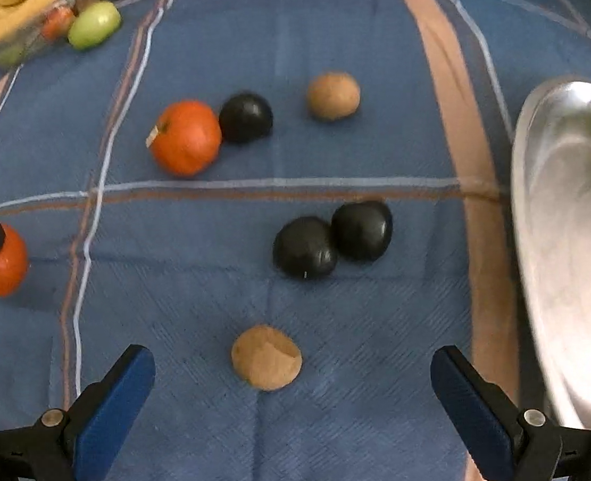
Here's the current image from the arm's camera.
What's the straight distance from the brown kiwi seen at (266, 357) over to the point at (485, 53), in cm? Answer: 22.1 cm
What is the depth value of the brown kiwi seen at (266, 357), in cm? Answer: 11.2 cm
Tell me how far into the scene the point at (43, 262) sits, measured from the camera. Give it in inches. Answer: 5.9 in
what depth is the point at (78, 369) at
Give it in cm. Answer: 13.1 cm
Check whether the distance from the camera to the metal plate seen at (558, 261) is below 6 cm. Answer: nope
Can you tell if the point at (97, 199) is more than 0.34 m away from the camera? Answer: nope
